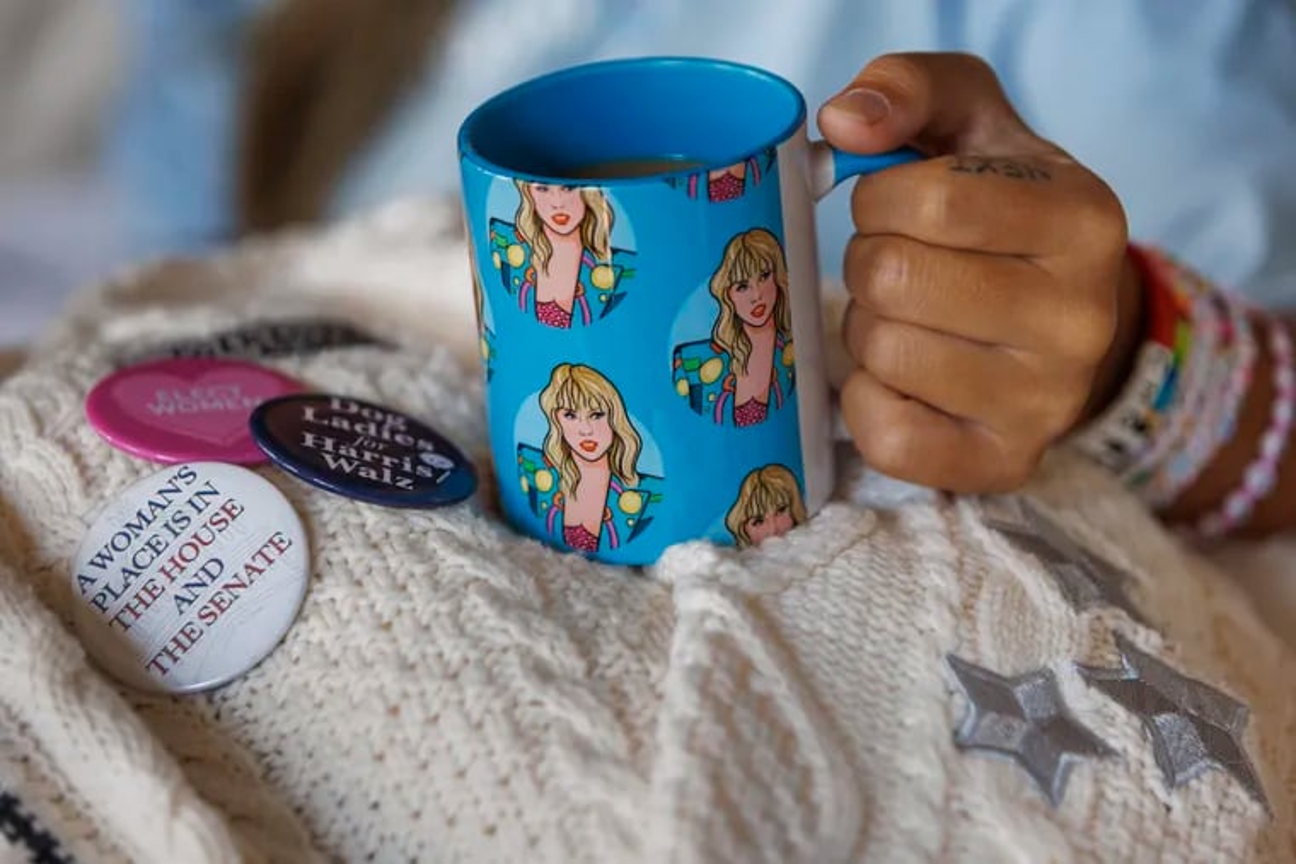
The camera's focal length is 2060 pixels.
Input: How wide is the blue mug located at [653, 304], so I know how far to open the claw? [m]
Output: Probably around 0.076 m.
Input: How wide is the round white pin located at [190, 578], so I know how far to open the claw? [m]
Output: Probably around 0.056 m.
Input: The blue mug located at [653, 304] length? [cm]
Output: Roughly 11.1 cm at its longest.
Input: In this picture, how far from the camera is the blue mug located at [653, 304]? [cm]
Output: About 44.9 cm.
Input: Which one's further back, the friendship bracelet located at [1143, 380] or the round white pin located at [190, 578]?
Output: The friendship bracelet is deeper.
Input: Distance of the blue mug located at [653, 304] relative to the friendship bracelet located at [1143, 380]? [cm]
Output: Just about 18.4 cm.
